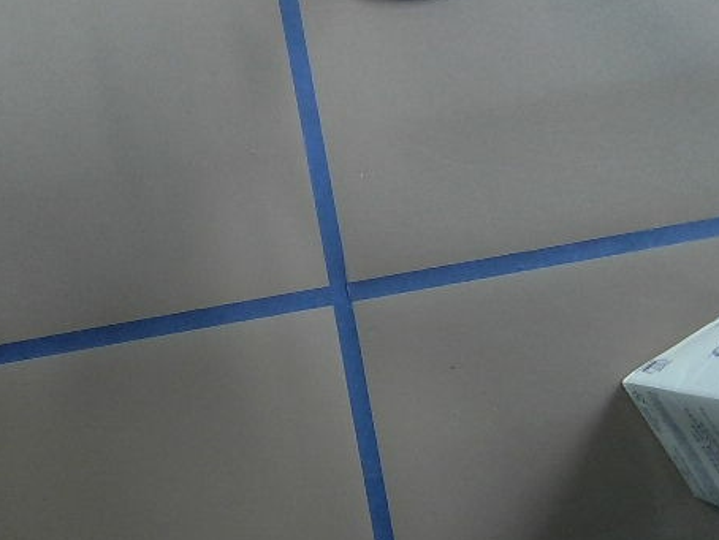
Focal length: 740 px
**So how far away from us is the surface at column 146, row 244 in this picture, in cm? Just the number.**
36.6

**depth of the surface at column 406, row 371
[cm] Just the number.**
36.9

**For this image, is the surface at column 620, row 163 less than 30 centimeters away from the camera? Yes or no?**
no

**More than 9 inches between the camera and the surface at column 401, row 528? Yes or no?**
yes

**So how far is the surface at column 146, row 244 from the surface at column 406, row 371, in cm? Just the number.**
14.5

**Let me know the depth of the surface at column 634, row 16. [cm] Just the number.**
38.6

